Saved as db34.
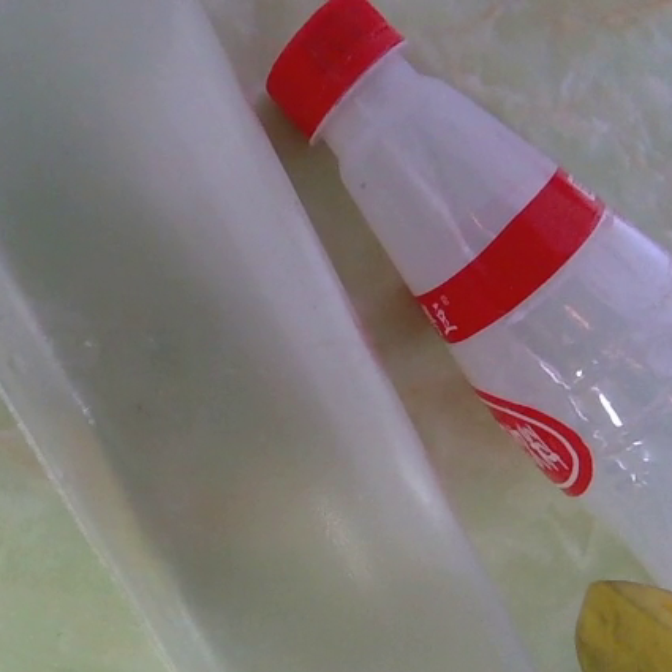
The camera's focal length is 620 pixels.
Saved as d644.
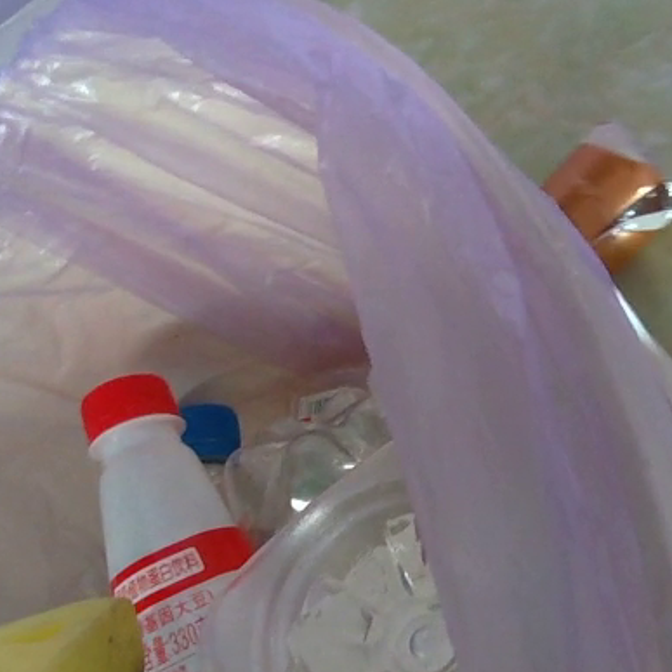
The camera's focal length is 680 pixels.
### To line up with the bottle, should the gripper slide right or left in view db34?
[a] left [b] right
b

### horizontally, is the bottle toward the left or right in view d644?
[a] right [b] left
b

